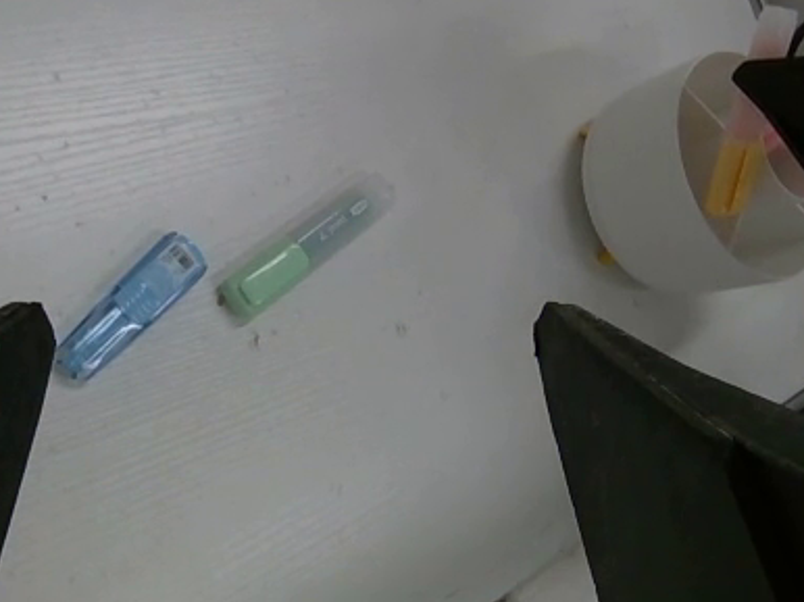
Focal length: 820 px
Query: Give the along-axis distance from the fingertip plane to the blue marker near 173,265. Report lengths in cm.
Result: 15.1 centimetres
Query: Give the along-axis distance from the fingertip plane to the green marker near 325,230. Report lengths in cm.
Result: 19.8 centimetres
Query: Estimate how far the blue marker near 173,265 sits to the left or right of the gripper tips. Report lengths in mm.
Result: Left by 65 millimetres
